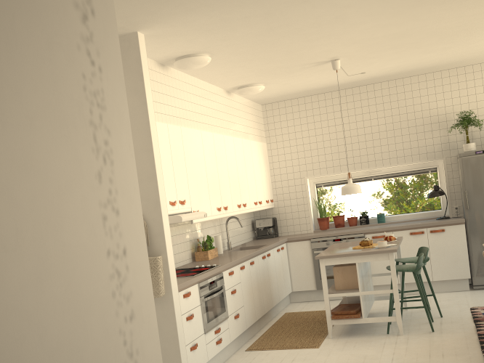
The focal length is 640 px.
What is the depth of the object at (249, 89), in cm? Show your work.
Edge pixels: (234, 92), (265, 86)
Physical size: about 37.8 cm
Apparent size = sqrt((265 - 234)^2 + (92 - 86)^2) = 32 px
Depth = focal length * physical size / apparent size = 640 * 37.8 / 32 = 756.0 cm
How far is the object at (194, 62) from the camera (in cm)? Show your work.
Edge pixels: (173, 65), (211, 58)
Physical size: about 35.6 cm
Apparent size = sqrt((211 - 173)^2 + (65 - 58)^2) = 39 px
Depth = focal length * physical size / apparent size = 640 * 35.6 / 39 = 584.2 cm
